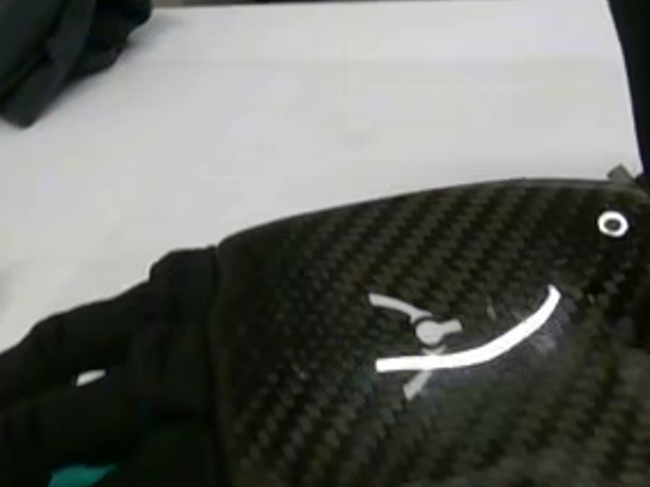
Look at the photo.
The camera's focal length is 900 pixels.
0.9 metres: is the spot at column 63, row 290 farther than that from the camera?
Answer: no
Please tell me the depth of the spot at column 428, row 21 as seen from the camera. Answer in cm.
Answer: I'd say 67.1 centimetres.
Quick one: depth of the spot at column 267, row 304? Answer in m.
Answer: Approximately 0.157 metres.
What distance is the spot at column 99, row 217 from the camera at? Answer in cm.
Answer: Estimated at 48.6 centimetres.
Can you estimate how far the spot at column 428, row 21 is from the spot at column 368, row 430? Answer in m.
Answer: Estimated: 0.569 metres.
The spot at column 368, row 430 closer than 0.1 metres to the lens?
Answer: no
